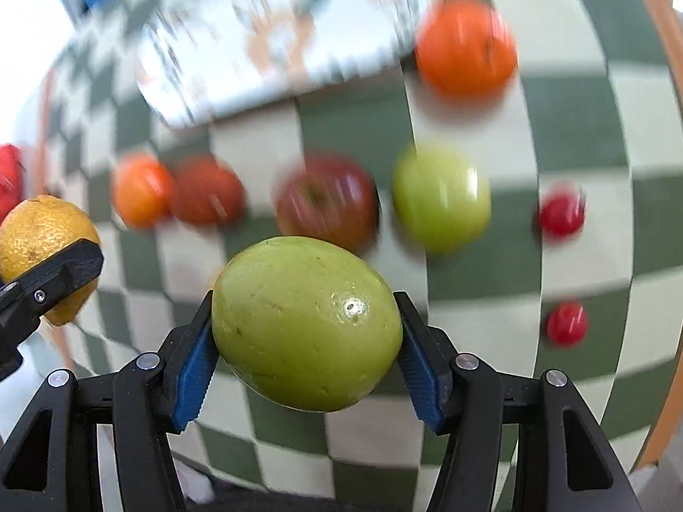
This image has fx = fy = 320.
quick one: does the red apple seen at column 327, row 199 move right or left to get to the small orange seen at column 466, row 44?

right

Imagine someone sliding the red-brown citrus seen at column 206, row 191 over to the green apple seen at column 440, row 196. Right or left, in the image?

right

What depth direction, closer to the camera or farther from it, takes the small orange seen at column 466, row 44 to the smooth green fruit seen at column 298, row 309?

closer

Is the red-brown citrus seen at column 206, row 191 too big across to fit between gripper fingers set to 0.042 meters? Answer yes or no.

yes

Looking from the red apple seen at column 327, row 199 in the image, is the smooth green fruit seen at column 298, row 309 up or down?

down

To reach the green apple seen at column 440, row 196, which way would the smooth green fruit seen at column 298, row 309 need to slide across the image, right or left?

right

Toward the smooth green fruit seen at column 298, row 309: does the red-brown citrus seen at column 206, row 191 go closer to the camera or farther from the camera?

closer

